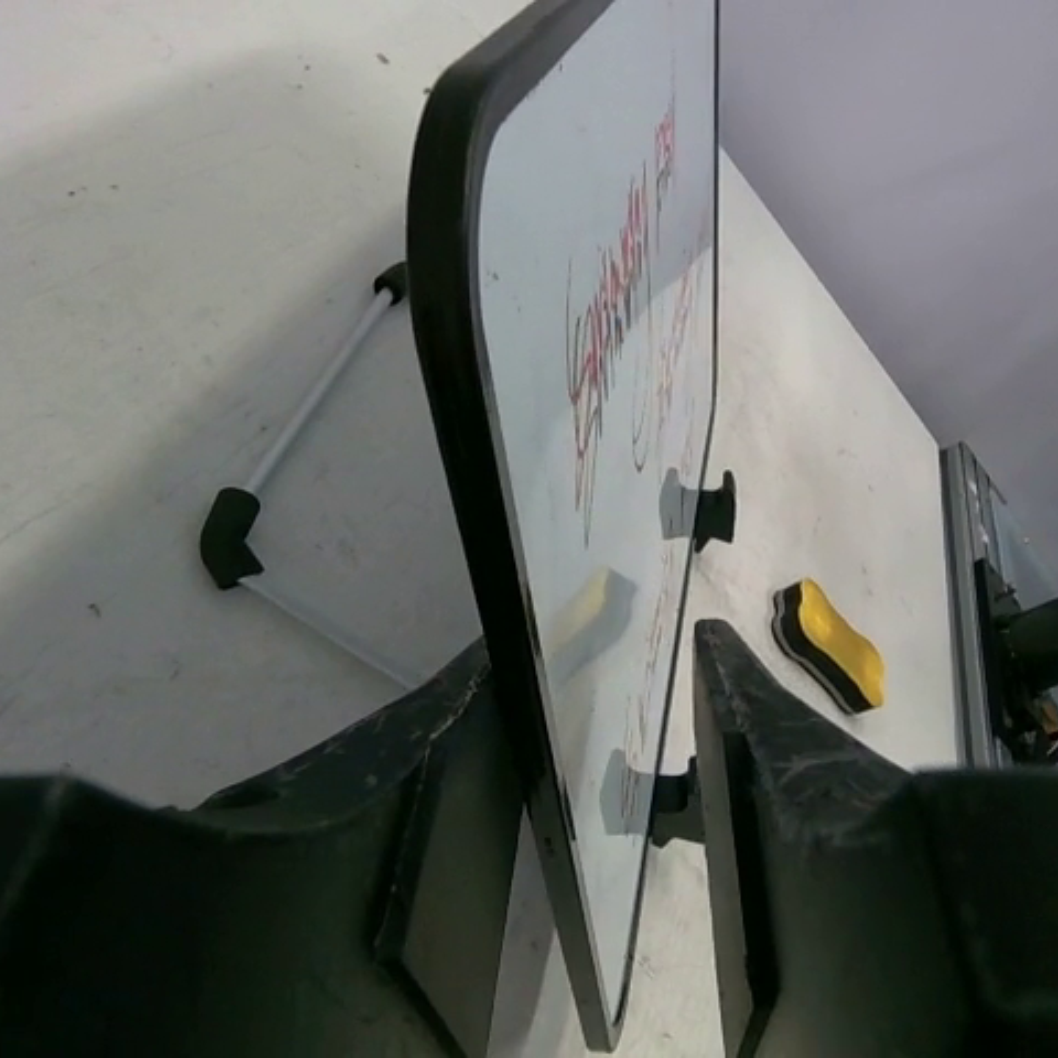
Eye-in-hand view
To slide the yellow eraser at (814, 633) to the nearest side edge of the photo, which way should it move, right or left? Right
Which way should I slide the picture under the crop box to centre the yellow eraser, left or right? Left
